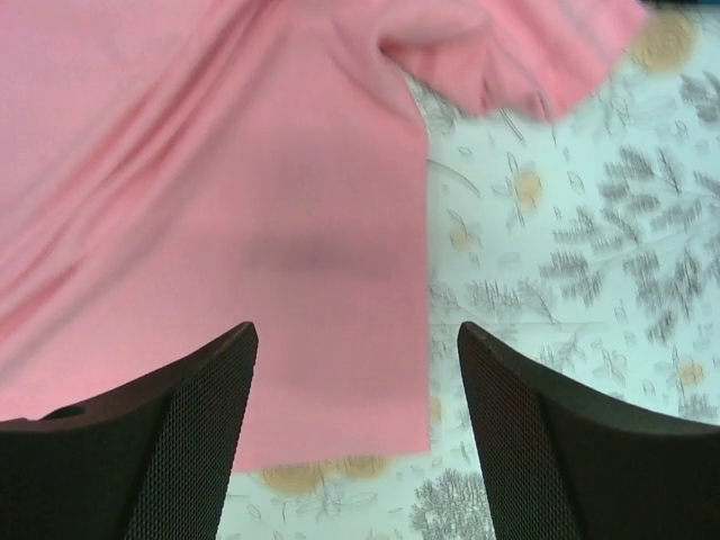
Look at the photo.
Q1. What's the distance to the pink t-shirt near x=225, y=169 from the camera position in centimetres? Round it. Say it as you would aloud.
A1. twenty-two centimetres

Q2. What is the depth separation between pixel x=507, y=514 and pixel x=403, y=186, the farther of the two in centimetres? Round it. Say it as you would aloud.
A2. twelve centimetres

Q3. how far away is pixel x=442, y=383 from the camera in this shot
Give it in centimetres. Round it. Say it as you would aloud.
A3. twenty-five centimetres

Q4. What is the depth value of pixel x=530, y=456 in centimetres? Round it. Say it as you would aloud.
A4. nine centimetres

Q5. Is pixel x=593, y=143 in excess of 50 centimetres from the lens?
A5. no

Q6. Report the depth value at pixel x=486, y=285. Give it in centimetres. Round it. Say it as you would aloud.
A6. twenty-three centimetres

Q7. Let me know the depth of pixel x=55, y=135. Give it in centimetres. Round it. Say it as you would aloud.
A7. twenty-two centimetres

